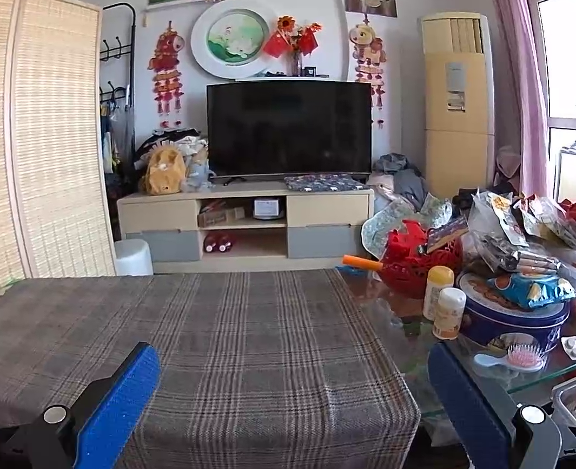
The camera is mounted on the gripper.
[request] From this vantage point, how far off is the spot at column 254, row 124 (meters)? A rough figure will do.
[reply] 2.1 m
[request] I'm wondering how far the spot at column 353, row 91 is from the spot at column 254, row 124. (in meters) A rough figure will do.
[reply] 0.7 m
[request] I need to know if the spot at column 353, row 91 is closer than 5 m to the camera. Yes or no?
[reply] yes
[request] which of the spot at column 81, row 11 and the spot at column 343, row 250 does the camera see from farther away
[reply] the spot at column 343, row 250
[request] What is the depth value of the spot at column 288, row 75 (meters)? A rough figure will do.
[reply] 2.1 m
[request] Where along the depth axis is the spot at column 42, row 291, counting from the camera (meters)? A rough figure will do.
[reply] 0.7 m
